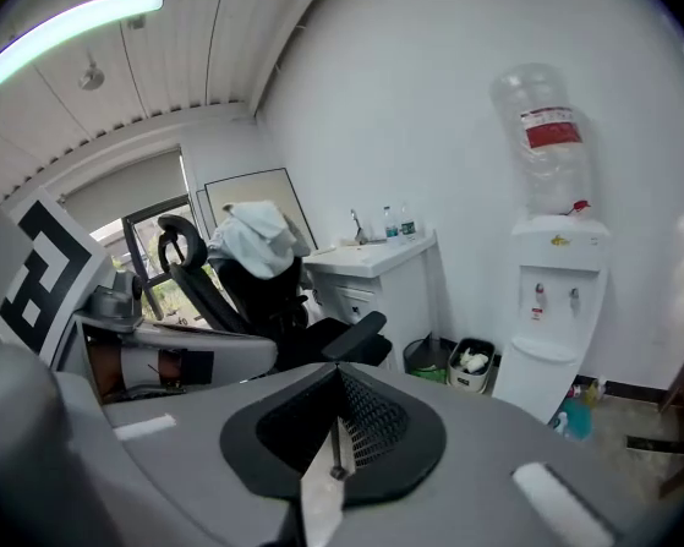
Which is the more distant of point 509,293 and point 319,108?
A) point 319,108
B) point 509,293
A) point 319,108
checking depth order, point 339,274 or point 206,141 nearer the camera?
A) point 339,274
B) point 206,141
A) point 339,274
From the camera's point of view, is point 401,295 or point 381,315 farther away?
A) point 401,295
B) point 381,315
A) point 401,295
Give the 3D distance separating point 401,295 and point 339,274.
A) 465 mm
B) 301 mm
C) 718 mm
B) 301 mm
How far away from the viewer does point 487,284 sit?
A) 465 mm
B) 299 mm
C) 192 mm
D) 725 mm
D) 725 mm
